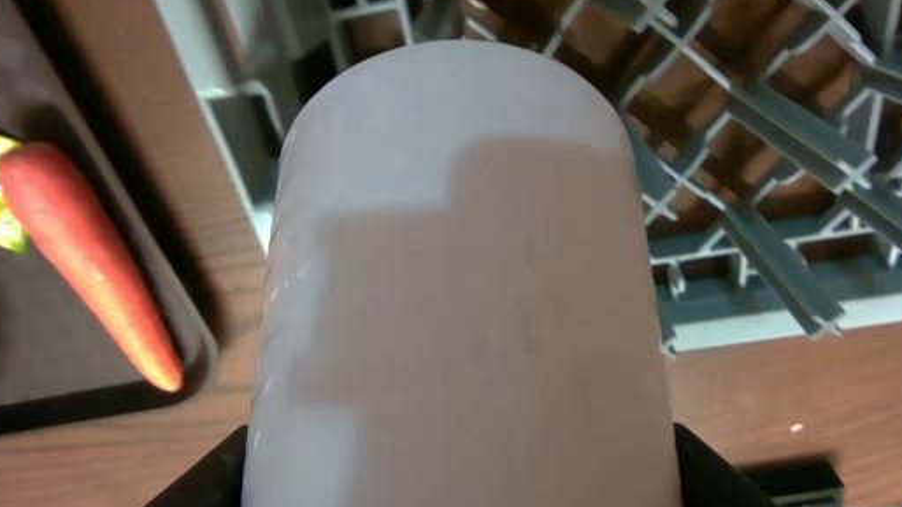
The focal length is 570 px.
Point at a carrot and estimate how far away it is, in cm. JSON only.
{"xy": [48, 193], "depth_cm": 23.2}
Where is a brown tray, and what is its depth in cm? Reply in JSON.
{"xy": [64, 379], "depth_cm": 31.9}
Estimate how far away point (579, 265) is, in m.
0.077
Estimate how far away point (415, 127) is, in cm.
8.1
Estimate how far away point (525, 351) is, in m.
0.071
